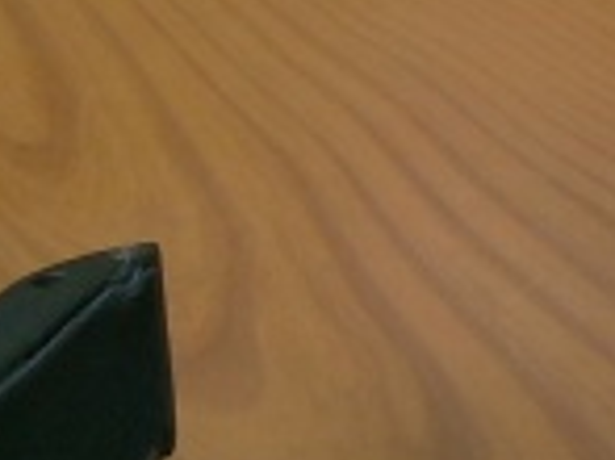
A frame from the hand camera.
Depth estimate for the spot at (x=340, y=190), please.
That's 0.188 m.
how far between the spot at (x=340, y=190) and the spot at (x=115, y=169)
0.052 m
i need the depth for the spot at (x=173, y=169)
About 0.204 m from the camera.
What's the z-distance of the spot at (x=202, y=336) from the camera?
That's 0.177 m.
What's the range from the camera to the spot at (x=282, y=106)?
It's about 0.207 m away.
Can you tell if the spot at (x=416, y=156) is more than 0.3 m away from the camera? Reply YES or NO.
NO
Camera distance of the spot at (x=115, y=169)?
Looks like 0.209 m.
Can you tell how far the spot at (x=165, y=131) is from the camera?
About 0.212 m from the camera.
